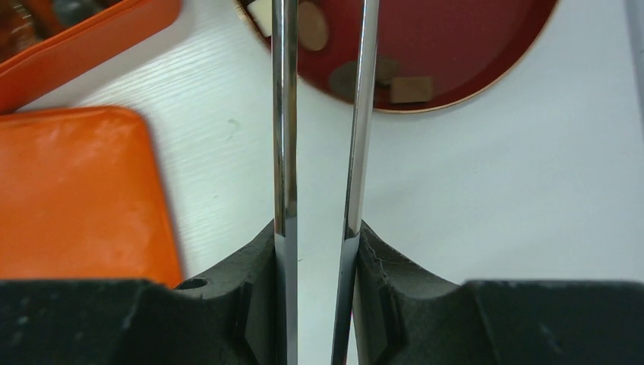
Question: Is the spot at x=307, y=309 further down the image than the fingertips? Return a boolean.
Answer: true

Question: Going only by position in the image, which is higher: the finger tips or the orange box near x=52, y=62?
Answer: the orange box near x=52, y=62

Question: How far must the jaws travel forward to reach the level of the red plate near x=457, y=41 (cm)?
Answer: 21cm

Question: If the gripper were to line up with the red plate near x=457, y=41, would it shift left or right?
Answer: right

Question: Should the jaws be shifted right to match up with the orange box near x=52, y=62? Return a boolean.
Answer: false

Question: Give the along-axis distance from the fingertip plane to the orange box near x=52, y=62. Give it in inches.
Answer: 5in

